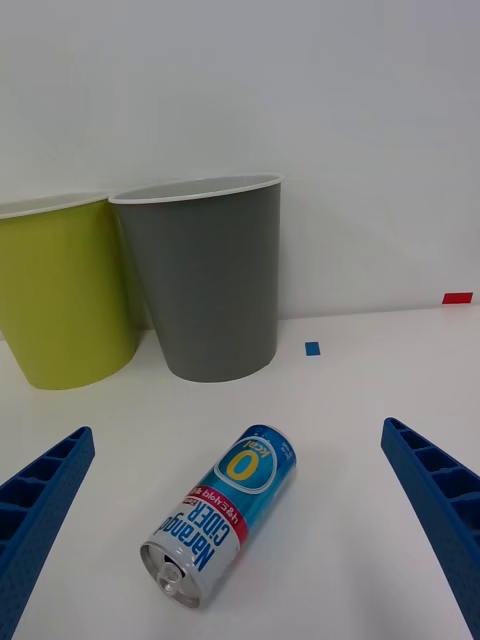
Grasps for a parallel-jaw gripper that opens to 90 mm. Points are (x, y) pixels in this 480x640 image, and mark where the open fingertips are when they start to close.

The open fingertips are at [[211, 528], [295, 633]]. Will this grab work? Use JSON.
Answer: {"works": false, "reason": "finger_hits_object"}

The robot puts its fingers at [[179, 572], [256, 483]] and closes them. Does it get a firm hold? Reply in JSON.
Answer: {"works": false, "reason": "too_narrow"}

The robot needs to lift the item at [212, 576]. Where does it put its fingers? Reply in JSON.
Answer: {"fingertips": [[184, 491], [287, 521]]}

